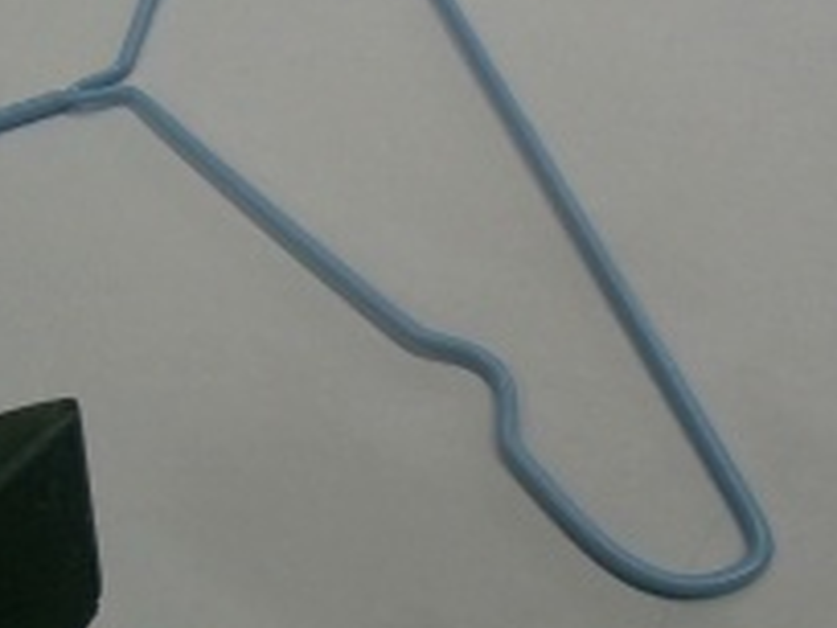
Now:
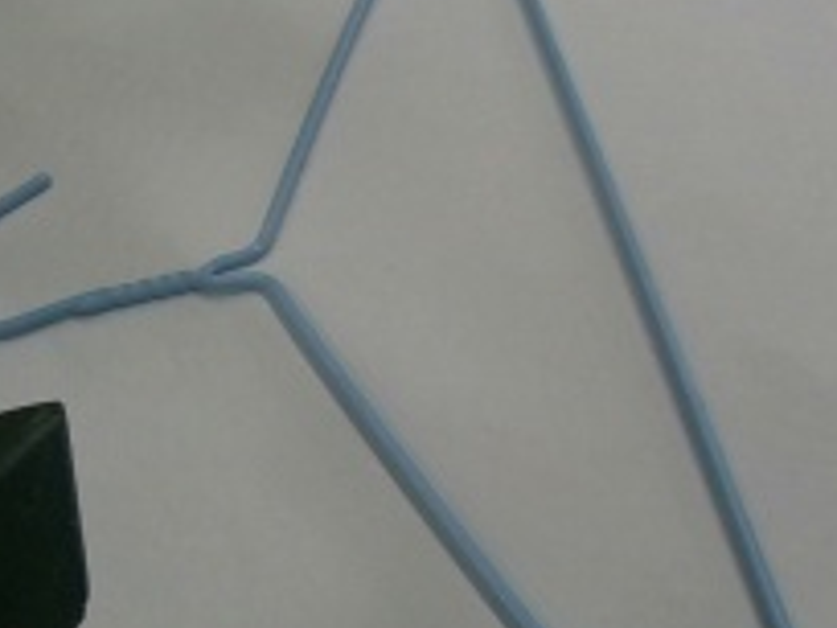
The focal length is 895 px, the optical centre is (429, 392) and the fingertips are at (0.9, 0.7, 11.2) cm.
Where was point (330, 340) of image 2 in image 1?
[195, 132]
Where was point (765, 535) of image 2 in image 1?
[598, 222]
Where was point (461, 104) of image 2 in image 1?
out of view
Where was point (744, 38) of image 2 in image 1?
out of view
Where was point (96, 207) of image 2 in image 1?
out of view
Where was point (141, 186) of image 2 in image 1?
[3, 36]
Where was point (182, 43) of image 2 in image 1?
out of view
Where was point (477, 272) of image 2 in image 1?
[325, 61]
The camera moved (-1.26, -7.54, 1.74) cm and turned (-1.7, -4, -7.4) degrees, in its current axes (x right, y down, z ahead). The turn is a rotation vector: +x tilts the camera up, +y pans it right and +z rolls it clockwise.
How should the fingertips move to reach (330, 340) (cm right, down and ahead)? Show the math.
Same point in image 1: (195, 132)
Lens distortion: small
With the camera's turn undone = (195, 132) rotated by (1.7, 4, 7.4) degrees = (295, 83)
Shift in y = 83 - 340 = -257 px
Pixels from centre = 83 - 392 = -309 px
Depth = (focal length * move down - pixels from centre * move ahead) / shift = (895 * (-7.54) - (-309) * 1.74) / (-257) = (-6748.3 - (-537.66)) / (-257) = -6210.64 / (-257) = 24.2 cm
Right of the camera = (x - centre x) * depth / focal length = (330 - 429) * 24.2 / 895 = -2.7 cm
Down from the camera = (y - centre y) * depth / focal length = (340 - 392) * 24.2 / 895 = -1.4 cm
Offset = (right, down, depth) - fingertips = (-2.7, -1.4, 24.2) - (0.9, 0.7, 11.2) = (-3.6, -2.1, 13.0) cm
Between the fingers? no
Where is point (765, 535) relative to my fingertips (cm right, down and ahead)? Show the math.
Same point in image 1: (598, 222)
Lens distortion: small
With the camera's turn undone = (598, 222) rotated by (1.7, 4, 7.4) degrees = (688, 219)
Shift in y = 219 - 535 = -316 px
Pixels from centre = 219 - 392 = -173 px
Depth = (focal length * move down - pixels from centre * move ahead) / shift = (895 * (-7.54) - (-173) * 1.74) / (-316) = (-6748.3 - (-301.02)) / (-316) = -6447.28 / (-316) = 20.4 cm
Right of the camera = (x - centre x) * depth / focal length = (765 - 429) * 20.4 / 895 = 7.7 cm
Down from the camera = (y - centre y) * depth / focal length = (535 - 392) * 20.4 / 895 = 3.3 cm
Offset = (right, down, depth) - fingertips = (7.7, 3.3, 20.4) - (0.9, 0.7, 11.2) = (6.8, 2.6, 9.2) cm
Between the fingers? no
